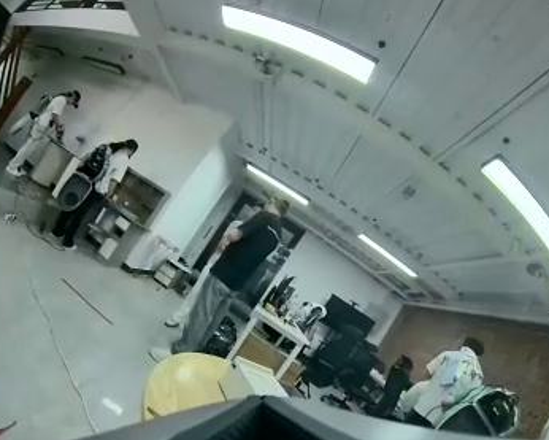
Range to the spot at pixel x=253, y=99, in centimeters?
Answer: 317 centimeters.
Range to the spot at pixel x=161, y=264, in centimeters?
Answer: 373 centimeters.
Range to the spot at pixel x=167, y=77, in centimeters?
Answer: 333 centimeters.
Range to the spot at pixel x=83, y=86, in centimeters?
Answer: 388 centimeters.
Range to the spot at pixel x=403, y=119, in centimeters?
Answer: 211 centimeters.
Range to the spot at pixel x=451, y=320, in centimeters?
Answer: 357 centimeters.
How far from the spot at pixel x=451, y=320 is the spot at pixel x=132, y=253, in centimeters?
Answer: 547 centimeters.
